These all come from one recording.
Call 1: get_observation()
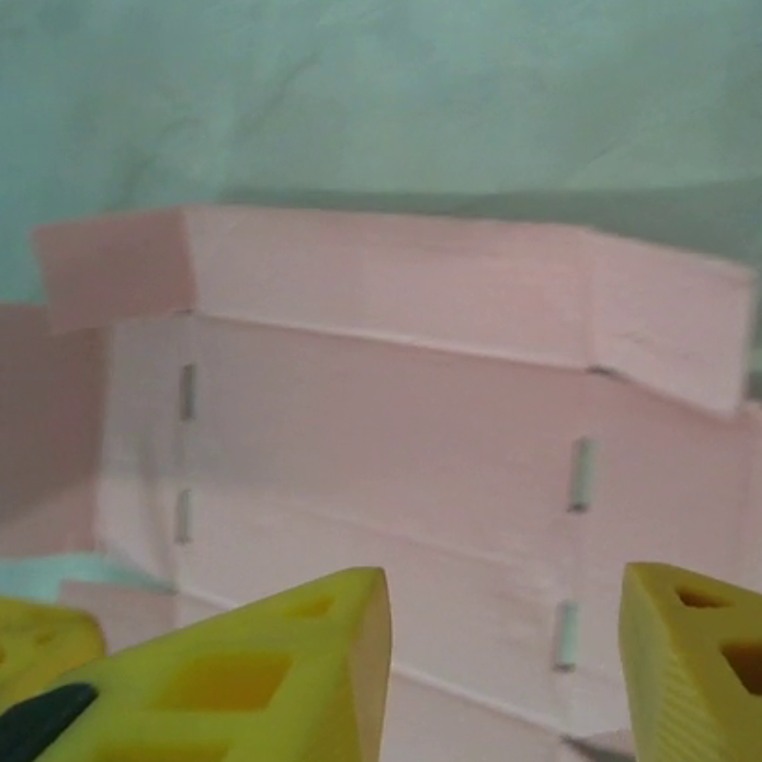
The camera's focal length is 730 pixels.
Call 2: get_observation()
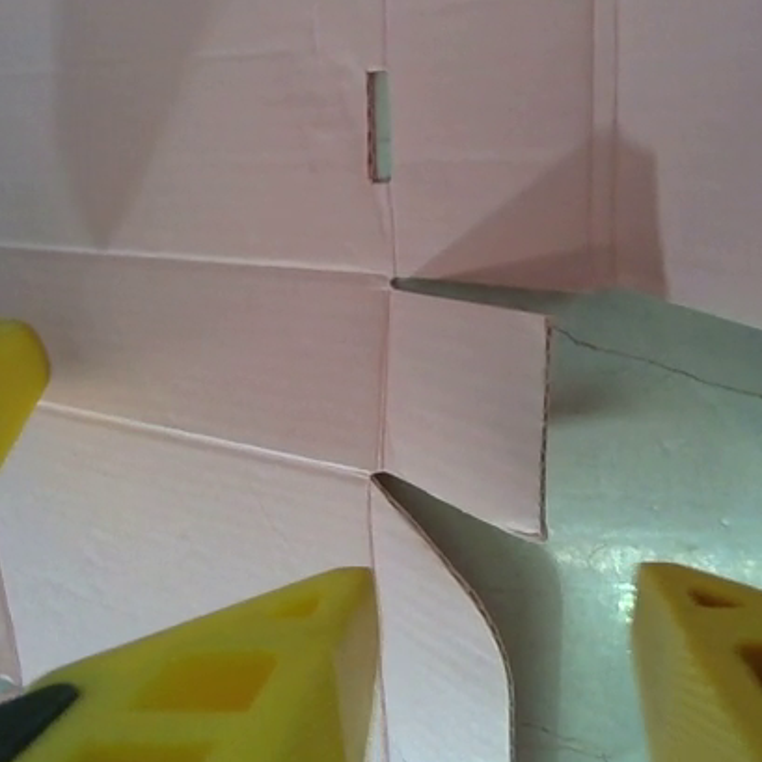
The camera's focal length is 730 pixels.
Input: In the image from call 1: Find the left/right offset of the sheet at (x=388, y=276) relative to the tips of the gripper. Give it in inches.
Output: Centering the tool tip on the sheet at (x=388, y=276) calls for a sideways translation of 1.3 in left.
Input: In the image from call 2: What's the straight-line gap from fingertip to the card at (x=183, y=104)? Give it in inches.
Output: From the end effector fingertips to the card at (x=183, y=104) it is 4.9 in.
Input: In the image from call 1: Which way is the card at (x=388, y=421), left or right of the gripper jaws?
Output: The card at (x=388, y=421) lies to the gripper's left.
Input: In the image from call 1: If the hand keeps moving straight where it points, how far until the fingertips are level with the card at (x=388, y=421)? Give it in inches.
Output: The approach depth from the fingertips to the card at (x=388, y=421) is about 4.7 in.
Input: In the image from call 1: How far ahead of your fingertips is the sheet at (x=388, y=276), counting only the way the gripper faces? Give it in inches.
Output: Counting only the direction the gripper points, the sheet at (x=388, y=276) is ahead of the jaw tips by 5.4 in.
